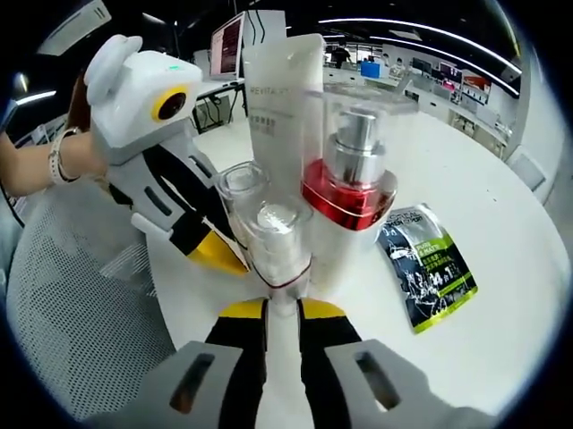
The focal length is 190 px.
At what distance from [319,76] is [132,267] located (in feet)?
0.931

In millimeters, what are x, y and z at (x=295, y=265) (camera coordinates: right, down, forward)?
(6, 25, 90)

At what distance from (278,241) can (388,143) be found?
42.9cm

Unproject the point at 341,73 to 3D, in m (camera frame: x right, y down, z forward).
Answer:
(0.805, -1.998, 2.028)

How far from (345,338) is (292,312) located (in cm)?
9.0

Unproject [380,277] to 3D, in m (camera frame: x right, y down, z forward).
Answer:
(0.099, 0.065, 0.171)

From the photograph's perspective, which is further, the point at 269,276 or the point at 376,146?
the point at 269,276

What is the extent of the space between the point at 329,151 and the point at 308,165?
0.018 metres

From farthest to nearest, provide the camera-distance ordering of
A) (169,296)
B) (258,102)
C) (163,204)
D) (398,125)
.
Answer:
(398,125) > (169,296) > (163,204) > (258,102)

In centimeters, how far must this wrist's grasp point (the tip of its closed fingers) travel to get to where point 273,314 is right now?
5.0

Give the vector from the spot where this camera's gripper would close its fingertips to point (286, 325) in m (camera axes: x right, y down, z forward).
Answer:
(-0.010, 0.044, 0.020)

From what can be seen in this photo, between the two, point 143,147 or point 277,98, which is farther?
point 143,147

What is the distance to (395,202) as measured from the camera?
0.796 feet

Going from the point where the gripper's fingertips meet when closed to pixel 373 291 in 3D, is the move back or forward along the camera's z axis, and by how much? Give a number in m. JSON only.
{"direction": "forward", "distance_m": 0.033}

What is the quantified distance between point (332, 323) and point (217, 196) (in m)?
0.129

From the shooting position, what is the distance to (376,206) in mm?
69

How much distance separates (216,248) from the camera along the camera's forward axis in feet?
0.419

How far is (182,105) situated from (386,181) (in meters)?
0.129

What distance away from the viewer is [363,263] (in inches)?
7.27

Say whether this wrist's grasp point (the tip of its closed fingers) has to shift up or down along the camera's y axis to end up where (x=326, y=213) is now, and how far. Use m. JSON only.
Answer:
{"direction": "up", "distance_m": 0.056}

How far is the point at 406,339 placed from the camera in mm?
120

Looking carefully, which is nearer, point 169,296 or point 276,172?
point 276,172

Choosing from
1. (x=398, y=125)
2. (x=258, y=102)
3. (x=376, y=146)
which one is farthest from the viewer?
(x=398, y=125)

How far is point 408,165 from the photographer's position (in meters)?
0.310

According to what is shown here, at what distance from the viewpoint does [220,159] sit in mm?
362

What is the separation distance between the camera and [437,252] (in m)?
0.174

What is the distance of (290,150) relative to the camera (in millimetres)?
89
